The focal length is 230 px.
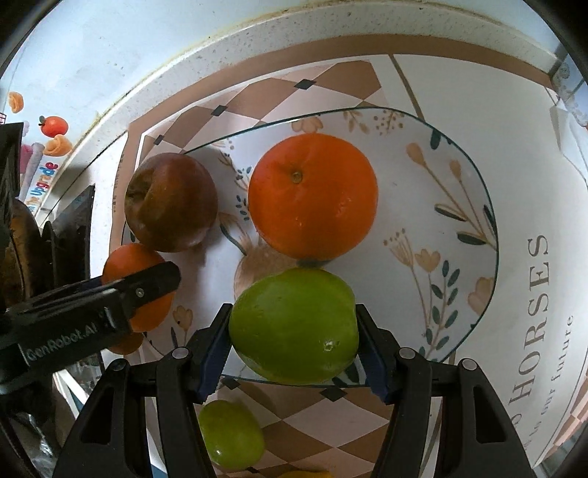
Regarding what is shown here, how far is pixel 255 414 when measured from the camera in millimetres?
151

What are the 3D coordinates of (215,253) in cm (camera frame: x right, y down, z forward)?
(-5.5, 0.3, 15.8)

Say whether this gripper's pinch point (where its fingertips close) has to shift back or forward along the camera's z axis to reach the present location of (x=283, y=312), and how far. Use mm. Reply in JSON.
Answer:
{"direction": "back", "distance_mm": 46}

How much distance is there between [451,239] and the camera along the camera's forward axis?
0.109 metres

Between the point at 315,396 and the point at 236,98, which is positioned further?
the point at 236,98

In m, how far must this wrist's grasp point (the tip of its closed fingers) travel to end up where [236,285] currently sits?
0.047

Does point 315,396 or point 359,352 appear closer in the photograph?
point 359,352

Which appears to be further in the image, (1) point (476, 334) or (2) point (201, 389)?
(1) point (476, 334)

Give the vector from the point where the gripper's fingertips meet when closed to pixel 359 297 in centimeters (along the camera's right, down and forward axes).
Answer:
(3.8, -0.9, -0.1)

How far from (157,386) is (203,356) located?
2.2cm

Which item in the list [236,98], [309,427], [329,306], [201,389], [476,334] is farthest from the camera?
[236,98]

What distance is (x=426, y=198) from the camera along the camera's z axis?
0.117 meters

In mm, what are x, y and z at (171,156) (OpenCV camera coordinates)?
(-73, -56, 114)

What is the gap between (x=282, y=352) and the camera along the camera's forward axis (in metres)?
0.081

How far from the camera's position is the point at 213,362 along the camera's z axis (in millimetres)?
75

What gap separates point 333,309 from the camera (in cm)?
8.3

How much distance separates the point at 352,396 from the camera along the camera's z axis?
13.1 centimetres

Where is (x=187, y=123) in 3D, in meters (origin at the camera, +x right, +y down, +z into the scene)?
(-0.108, -0.130, 0.189)

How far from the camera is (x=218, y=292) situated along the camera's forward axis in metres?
0.156

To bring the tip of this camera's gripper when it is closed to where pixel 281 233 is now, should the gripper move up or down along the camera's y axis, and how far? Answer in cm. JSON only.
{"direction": "up", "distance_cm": 4.4}

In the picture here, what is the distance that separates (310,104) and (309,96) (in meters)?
0.010

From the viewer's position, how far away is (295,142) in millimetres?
95

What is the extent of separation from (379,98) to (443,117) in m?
0.052

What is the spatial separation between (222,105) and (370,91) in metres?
0.135

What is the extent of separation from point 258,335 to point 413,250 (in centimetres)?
9.7

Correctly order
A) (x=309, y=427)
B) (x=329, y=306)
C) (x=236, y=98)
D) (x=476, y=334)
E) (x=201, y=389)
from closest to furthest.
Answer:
(x=201, y=389), (x=329, y=306), (x=476, y=334), (x=309, y=427), (x=236, y=98)

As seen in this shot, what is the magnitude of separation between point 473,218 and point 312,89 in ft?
0.500
